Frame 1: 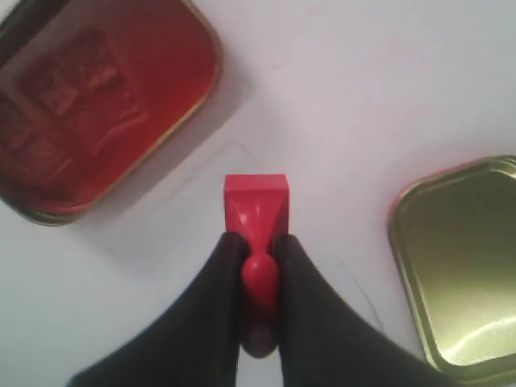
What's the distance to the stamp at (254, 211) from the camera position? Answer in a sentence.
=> Seen from the camera, the stamp at (254, 211) lies at a depth of 11.4 centimetres.
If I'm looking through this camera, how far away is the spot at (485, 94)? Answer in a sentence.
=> The range from the camera to the spot at (485, 94) is 20.3 centimetres.
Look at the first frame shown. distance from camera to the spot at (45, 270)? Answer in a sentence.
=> The distance from the camera to the spot at (45, 270) comes out to 23.1 centimetres.
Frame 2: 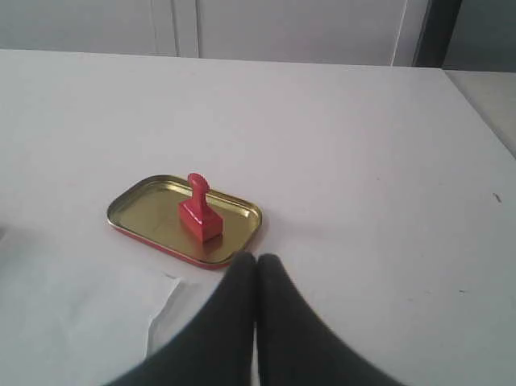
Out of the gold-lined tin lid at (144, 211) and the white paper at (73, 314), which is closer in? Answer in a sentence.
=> Of the gold-lined tin lid at (144, 211) and the white paper at (73, 314), the shallower in depth is the white paper.
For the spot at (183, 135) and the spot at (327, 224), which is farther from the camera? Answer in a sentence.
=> Measured from the camera, the farther of the spot at (183, 135) and the spot at (327, 224) is the spot at (183, 135).
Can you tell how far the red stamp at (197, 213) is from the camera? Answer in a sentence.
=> The red stamp at (197, 213) is at a depth of 34.0 centimetres.
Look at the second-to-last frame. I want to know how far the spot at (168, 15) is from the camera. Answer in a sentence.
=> The z-distance from the camera to the spot at (168, 15) is 18.6 centimetres.
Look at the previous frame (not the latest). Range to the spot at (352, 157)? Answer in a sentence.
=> The spot at (352, 157) is at a depth of 21.1 centimetres.
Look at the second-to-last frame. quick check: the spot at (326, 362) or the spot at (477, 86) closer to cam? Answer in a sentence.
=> Comparing the spot at (326, 362) with the spot at (477, 86), the nearer to the camera is the spot at (326, 362).
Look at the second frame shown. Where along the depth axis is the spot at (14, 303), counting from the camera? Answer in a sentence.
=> The camera sees the spot at (14, 303) at a depth of 29.4 centimetres.
